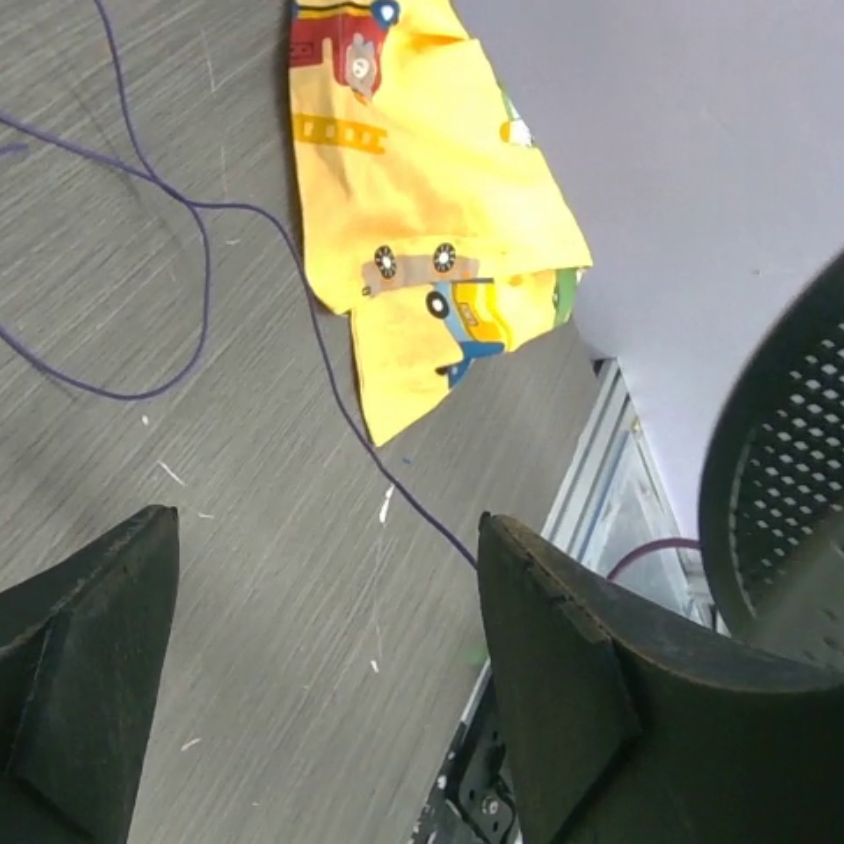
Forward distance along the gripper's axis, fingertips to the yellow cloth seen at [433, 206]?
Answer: Roughly 281mm.
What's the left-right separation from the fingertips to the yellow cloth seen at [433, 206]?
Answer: 56mm to the right.
